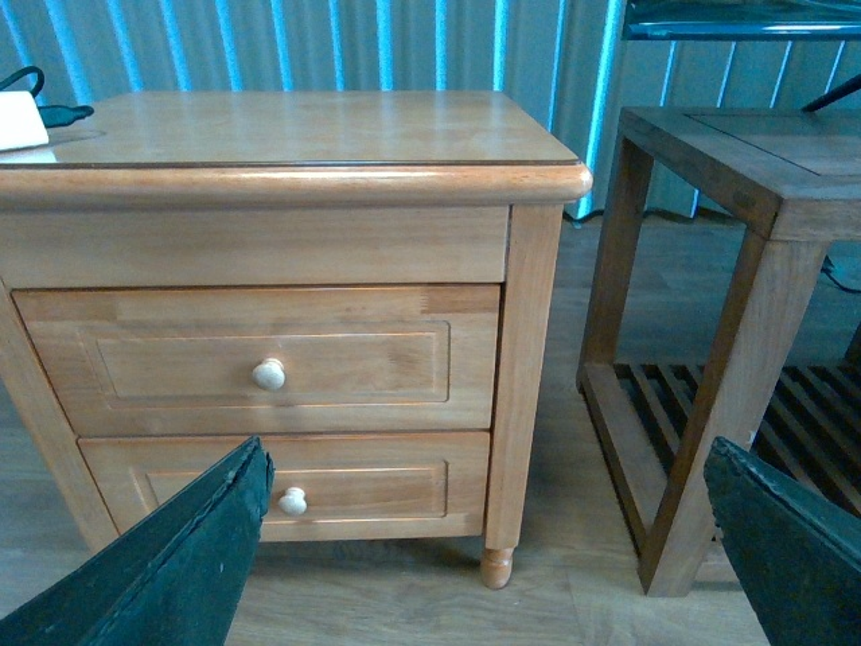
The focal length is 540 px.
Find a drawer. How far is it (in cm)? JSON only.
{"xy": [141, 362], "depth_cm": 43.5}
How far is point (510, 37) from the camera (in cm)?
135.2
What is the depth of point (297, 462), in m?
0.496
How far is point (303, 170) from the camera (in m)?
0.352
